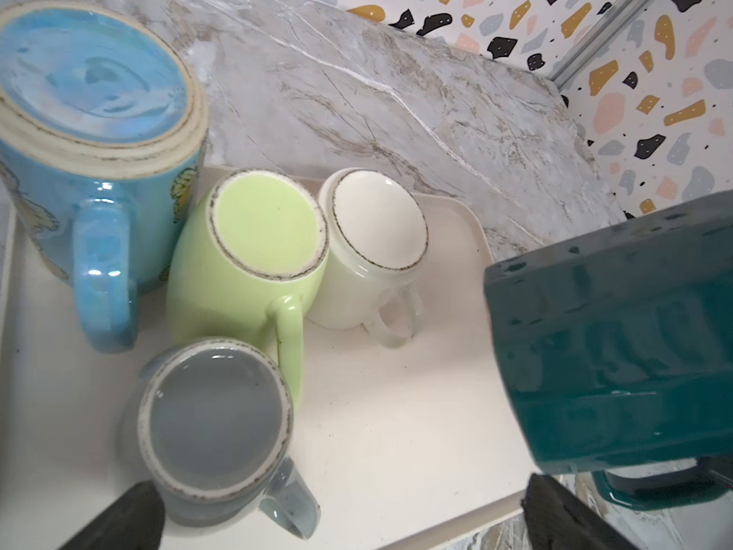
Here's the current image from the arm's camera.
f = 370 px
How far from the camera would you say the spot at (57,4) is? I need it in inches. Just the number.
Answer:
6
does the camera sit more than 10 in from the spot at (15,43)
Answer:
No.
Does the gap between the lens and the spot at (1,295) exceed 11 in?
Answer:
No.
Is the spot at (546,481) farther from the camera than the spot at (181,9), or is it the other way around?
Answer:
spot at (181,9)
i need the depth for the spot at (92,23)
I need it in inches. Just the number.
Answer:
6
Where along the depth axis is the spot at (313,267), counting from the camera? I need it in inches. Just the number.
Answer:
7
